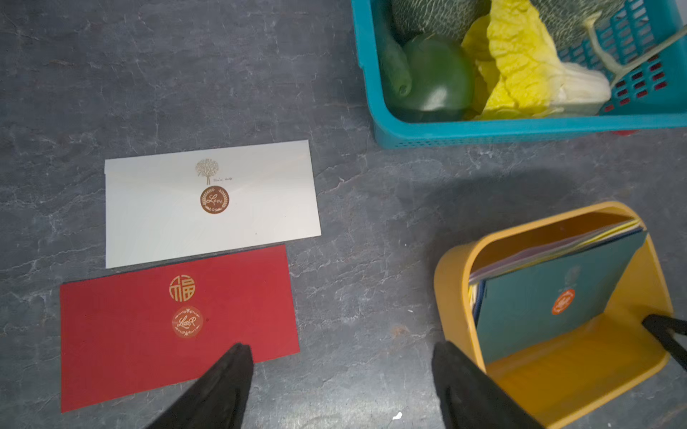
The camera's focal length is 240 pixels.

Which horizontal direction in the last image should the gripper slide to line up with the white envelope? Left.
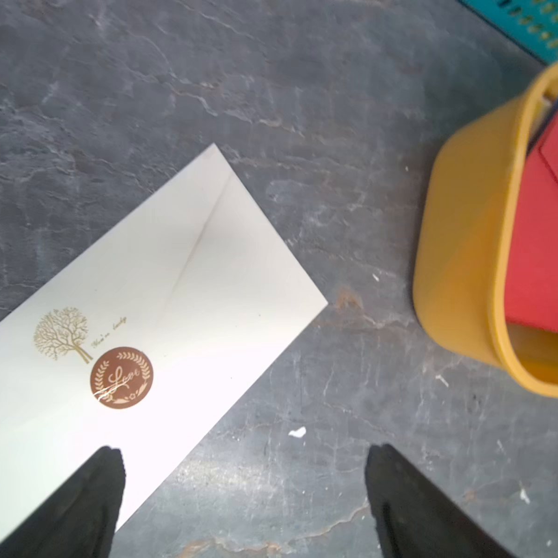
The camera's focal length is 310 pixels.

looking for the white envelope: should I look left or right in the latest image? Left.
